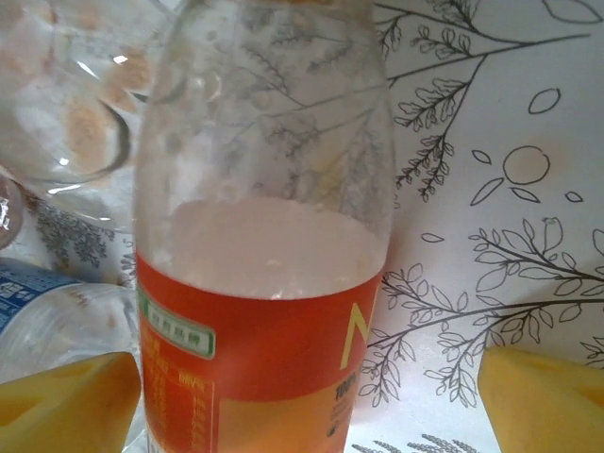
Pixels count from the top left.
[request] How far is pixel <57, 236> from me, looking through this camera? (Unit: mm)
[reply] 208 millimetres
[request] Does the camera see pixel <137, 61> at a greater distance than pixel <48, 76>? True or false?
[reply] false
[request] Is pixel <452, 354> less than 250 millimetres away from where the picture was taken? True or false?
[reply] true
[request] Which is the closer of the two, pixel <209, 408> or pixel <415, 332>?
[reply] pixel <209, 408>
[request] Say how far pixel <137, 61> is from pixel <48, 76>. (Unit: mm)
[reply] 67 millimetres
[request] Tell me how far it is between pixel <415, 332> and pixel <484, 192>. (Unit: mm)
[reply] 45 millimetres
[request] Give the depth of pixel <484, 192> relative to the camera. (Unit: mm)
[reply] 88 millimetres
